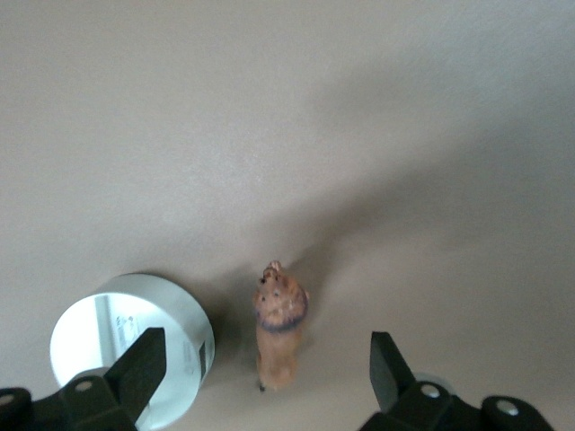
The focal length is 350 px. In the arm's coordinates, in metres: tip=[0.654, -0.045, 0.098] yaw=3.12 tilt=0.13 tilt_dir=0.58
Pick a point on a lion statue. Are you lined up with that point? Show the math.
Lion statue: at (279, 327)
Where the gripper would land: (278, 319)
Error right in the image ≈ 0.000 m
Error up in the image ≈ -0.005 m
Image right, in the arm's axes = (cos(yaw), sin(yaw)) = (cos(3.12), sin(3.12)) = (-1.000, 0.022)
Image up, in the arm's axes = (-sin(yaw), cos(yaw)) = (-0.022, -1.000)
Move = error right * image right + error up * image up = 0.000 * (-1.000, 0.022) + (-0.005) * (-0.022, -1.000) = (0.000, 0.005) m
Target = tip + move = (0.654, -0.045) + (0.000, 0.005) = (0.654, -0.040) m
Distance to move = sqrt(0.000^2 + 0.005^2) = 0.005 m
Lined up (within 0.02 m)? 0.005 < 0.02, so yes
